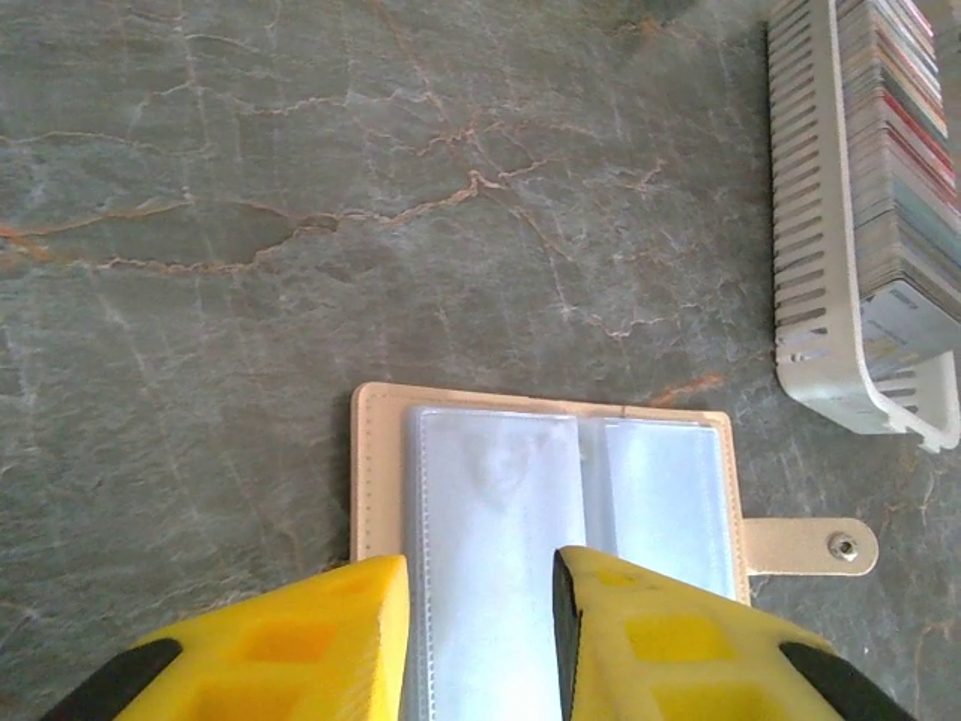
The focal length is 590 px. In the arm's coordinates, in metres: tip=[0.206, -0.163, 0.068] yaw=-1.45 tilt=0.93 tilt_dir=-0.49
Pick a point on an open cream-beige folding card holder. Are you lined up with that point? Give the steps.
Open cream-beige folding card holder: at (496, 497)
Where the gripper would land, going straight down: (330, 562)
Error right in the image: about 0.040 m
Error up in the image: about 0.015 m
Image right, in the arm's axes = (cos(yaw), sin(yaw)) = (cos(-1.45), sin(-1.45)) = (0.121, -0.993)
Image up, in the arm's axes = (-sin(yaw), cos(yaw)) = (0.993, 0.121)
Move = error right * image right + error up * image up = 0.040 * (0.121, -0.993) + 0.015 * (0.993, 0.121) = (0.020, -0.038) m
New position = tip + move = (0.206, -0.163) + (0.020, -0.038) = (0.226, -0.201) m
Distance to move = sqrt(0.020^2 + (-0.038)^2) = 0.043 m
Lined up (within 0.02 m)? 0.043 >= 0.02, so no
